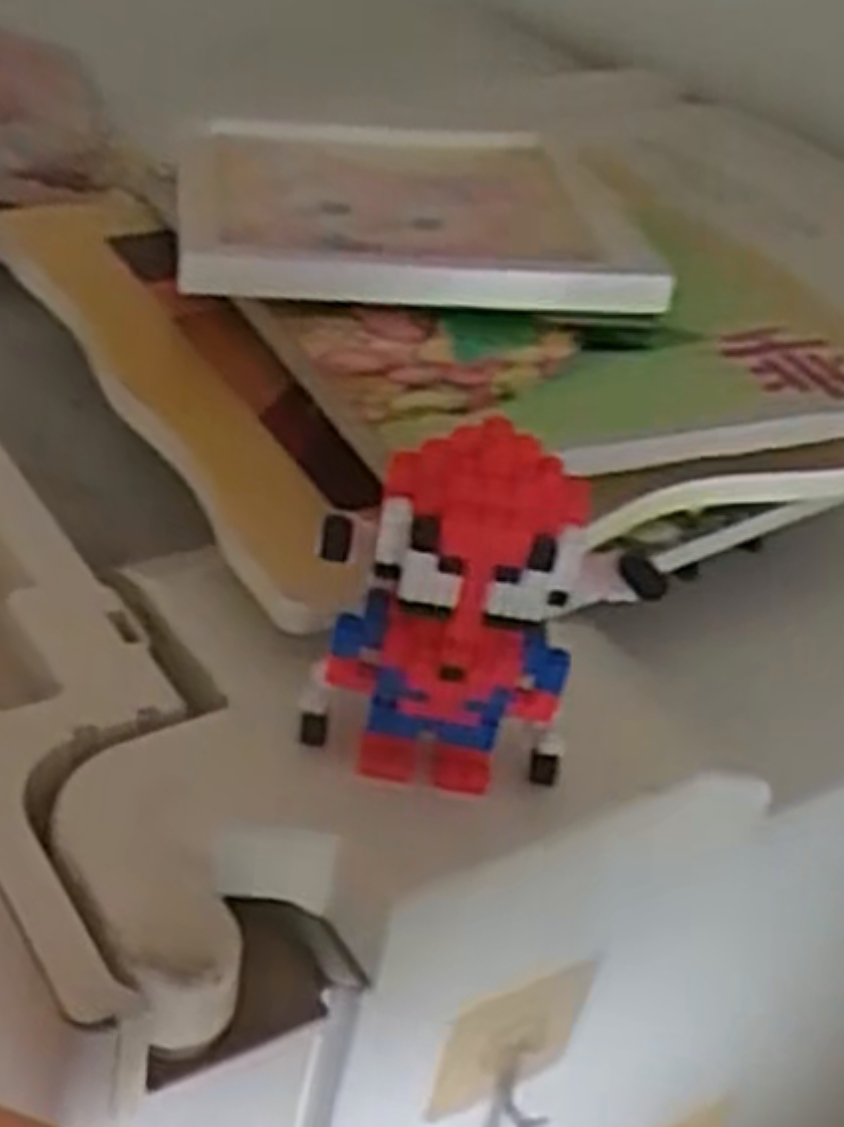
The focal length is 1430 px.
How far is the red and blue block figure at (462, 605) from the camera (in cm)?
37.5
